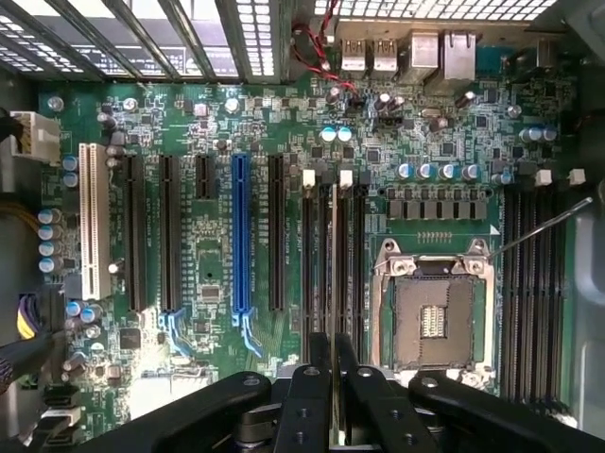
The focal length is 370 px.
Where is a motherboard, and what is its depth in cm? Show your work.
Pixel: (230, 222)
Edges: (40, 263), (505, 224)
Apparent size = √((505 − 40)² + (263 − 224)²) = 467 px
True size ≈ 27.3 cm
Depth = focal length × true size / apparent size = 370 × 27.3 / 467 = 21.6 cm
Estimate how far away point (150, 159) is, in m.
0.216
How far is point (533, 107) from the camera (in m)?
0.227
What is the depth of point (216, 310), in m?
0.222
